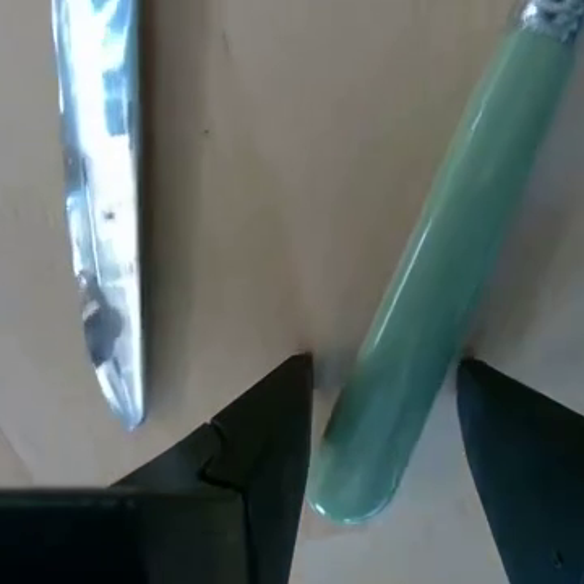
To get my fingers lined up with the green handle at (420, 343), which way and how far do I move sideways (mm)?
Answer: 6 millimetres right
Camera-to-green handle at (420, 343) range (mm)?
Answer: 101 millimetres
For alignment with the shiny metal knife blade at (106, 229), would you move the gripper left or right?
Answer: left
